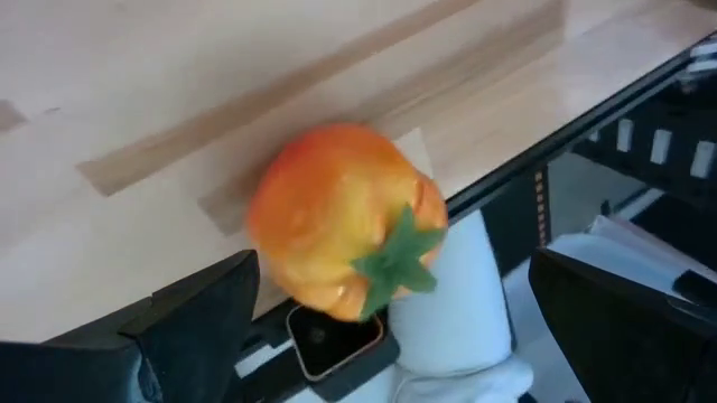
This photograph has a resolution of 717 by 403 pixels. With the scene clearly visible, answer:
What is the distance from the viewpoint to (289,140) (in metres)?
0.161

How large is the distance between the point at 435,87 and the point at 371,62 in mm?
38

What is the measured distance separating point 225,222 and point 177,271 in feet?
0.108

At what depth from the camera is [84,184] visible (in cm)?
13.6

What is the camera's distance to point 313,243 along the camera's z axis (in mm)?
121

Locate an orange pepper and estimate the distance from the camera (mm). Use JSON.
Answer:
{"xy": [331, 218], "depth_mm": 120}

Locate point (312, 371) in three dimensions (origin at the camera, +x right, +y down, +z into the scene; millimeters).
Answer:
(-23, 77, 167)

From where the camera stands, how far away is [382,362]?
0.569ft

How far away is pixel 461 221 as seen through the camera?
23.4cm

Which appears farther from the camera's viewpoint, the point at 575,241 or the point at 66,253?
the point at 575,241

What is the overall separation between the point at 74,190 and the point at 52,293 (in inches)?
1.96

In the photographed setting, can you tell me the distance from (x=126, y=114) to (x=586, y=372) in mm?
163

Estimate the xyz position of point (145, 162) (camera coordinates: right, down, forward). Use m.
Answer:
(-0.085, -0.016, 0.141)

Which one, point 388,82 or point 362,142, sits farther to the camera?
point 388,82

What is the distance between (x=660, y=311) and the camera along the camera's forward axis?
0.218 ft

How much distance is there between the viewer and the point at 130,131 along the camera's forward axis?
13.4cm

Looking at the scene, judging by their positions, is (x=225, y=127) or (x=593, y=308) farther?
(x=225, y=127)

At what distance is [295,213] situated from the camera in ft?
0.403

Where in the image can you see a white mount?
(459, 302)
